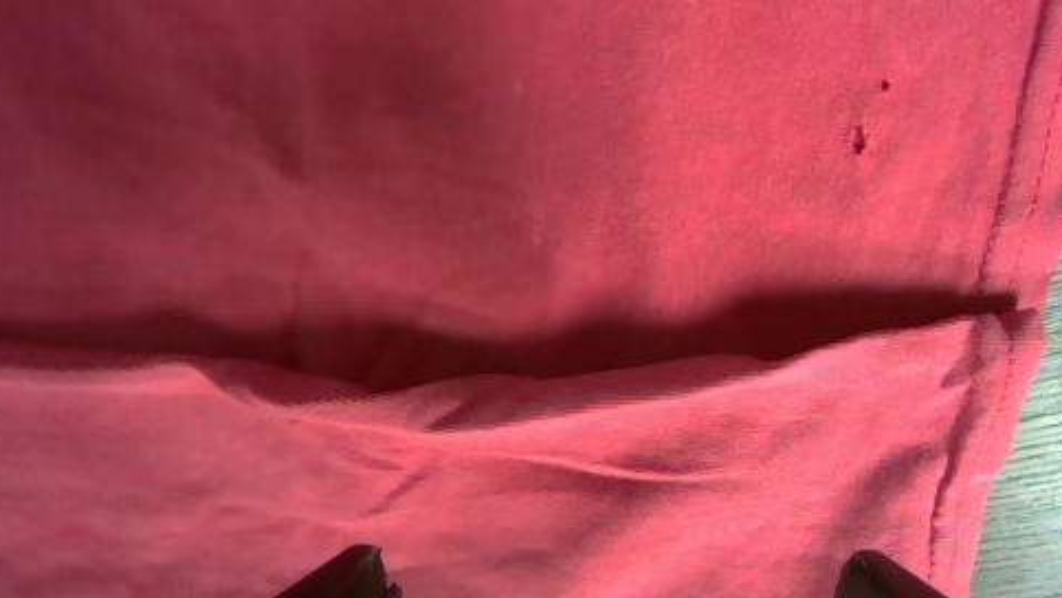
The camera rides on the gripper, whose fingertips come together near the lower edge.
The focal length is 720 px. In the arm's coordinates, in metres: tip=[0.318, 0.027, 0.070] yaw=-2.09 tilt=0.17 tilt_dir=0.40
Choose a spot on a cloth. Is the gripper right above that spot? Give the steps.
Cloth: at (489, 249)
Where the gripper would land: (655, 377)
Gap right in the picture ≈ -0.040 m
Gap up in the picture ≈ 0.027 m
Picture right, in the arm's axes = (cos(yaw), sin(yaw)) = (cos(-2.09), sin(-2.09)) = (-0.496, -0.868)
Picture up, in the arm's axes = (-sin(yaw), cos(yaw)) = (0.868, -0.496)
Move = gap right * picture right + gap up * picture up = -0.040 * (-0.496, -0.868) + 0.027 * (0.868, -0.496) = (0.043, 0.021) m
Target = tip + move = (0.318, 0.027) + (0.043, 0.021) = (0.361, 0.048) m
Length of the move = sqrt(0.043^2 + 0.021^2) = 0.048 m
Lined up (within 0.02 m)? 0.048 >= 0.02, so no
